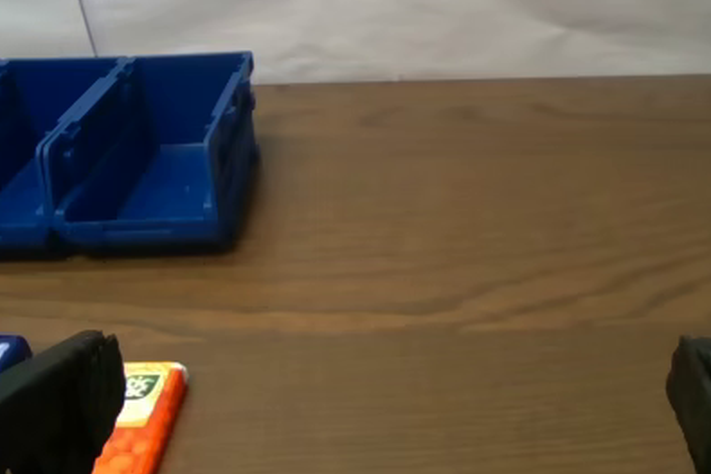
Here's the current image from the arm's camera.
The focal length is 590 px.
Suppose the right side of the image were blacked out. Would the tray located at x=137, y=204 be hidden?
No

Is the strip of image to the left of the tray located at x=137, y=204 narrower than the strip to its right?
Yes

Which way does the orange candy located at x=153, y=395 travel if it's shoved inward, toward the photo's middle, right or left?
Right

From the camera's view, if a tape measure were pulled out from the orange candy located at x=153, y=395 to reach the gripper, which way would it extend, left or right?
Right

